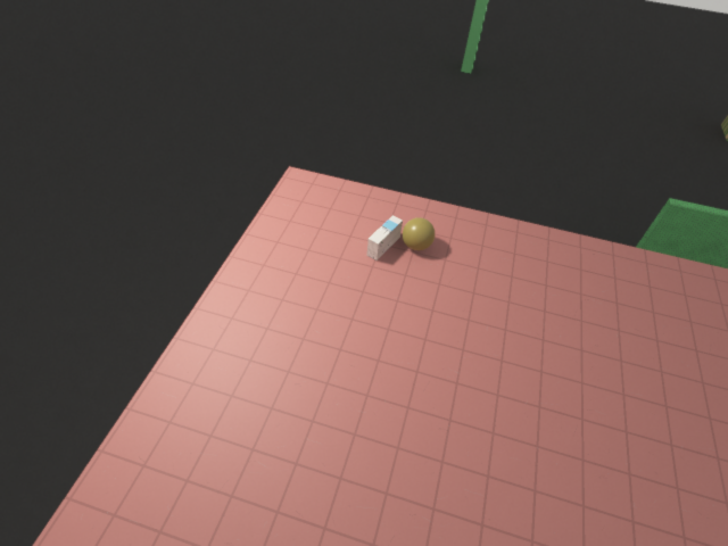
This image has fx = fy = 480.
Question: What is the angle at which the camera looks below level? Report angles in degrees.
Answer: 49°.

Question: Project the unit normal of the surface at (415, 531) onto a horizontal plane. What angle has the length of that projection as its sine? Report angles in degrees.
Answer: 0°.

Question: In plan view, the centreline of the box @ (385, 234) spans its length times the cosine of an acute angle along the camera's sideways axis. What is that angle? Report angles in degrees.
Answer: 54°.

